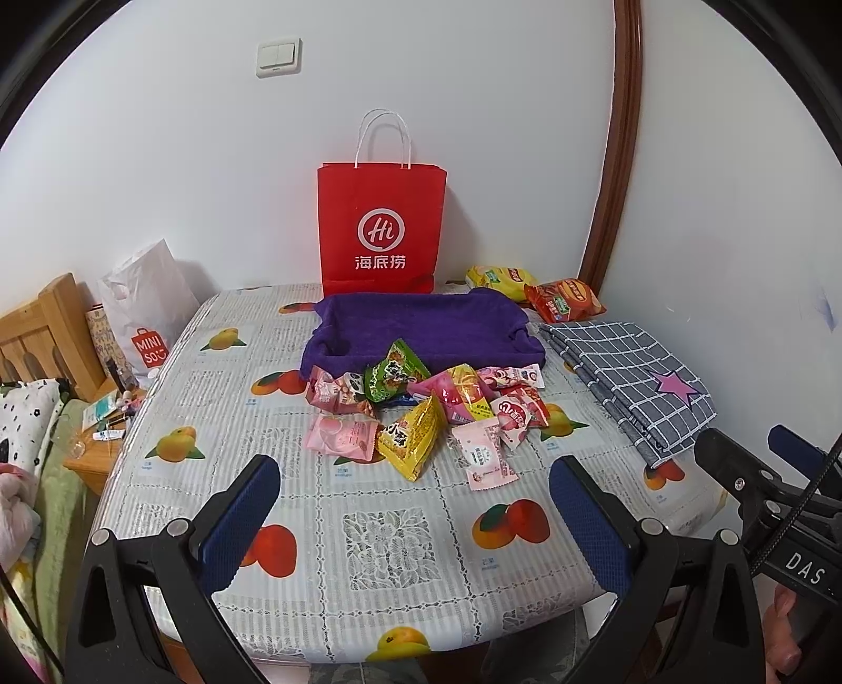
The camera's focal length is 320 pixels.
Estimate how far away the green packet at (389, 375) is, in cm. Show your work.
True size ≈ 7.8 cm
Endpoints: (365, 395), (416, 355)
Size in the image = sqrt((416 - 365)^2 + (395 - 355)^2) = 65 px
Distance = focal length * true size / size in the image = 320 * 7.8 / 65 = 38.4 cm
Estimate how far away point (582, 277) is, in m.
0.824
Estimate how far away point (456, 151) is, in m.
0.576
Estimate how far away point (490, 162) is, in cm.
60.3
